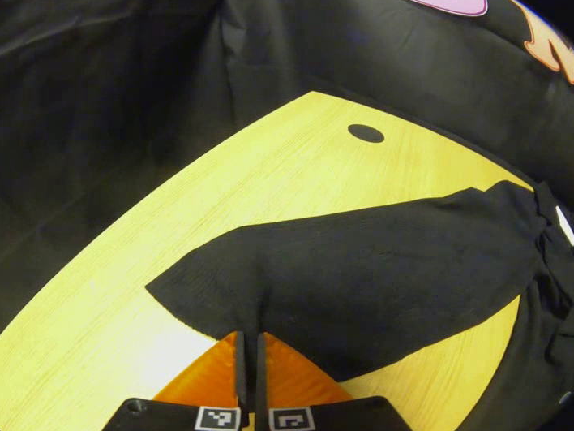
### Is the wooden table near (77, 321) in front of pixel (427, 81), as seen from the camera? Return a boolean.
True

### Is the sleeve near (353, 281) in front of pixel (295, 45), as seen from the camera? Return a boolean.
True

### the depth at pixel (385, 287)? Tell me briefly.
The range from the camera to pixel (385, 287) is 15.9 centimeters.

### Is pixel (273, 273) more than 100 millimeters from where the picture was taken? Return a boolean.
True

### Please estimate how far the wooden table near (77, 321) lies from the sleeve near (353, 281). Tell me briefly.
The estimated distance from the sleeve near (353, 281) to the wooden table near (77, 321) is 18.8 centimeters.

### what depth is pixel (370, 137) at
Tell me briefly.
The distance from the camera to pixel (370, 137) is 32.8 centimeters.

